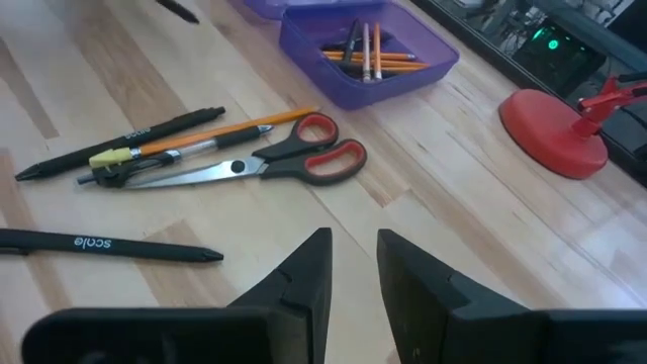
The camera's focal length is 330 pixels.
The side offset from the fingertips to the scissors at (288,160) works out to 4.2 centimetres to the left.
Along the gripper's pointing direction, the scissors at (288,160) lie ahead of the fingertips by 16.4 centimetres.
The forward offset of the black pen at (48,168) from the gripper's fingertips along the approach axis is 10.0 centimetres.
The arm's lateral step to align the jaws with the black pen at (48,168) is 18.8 centimetres to the left.
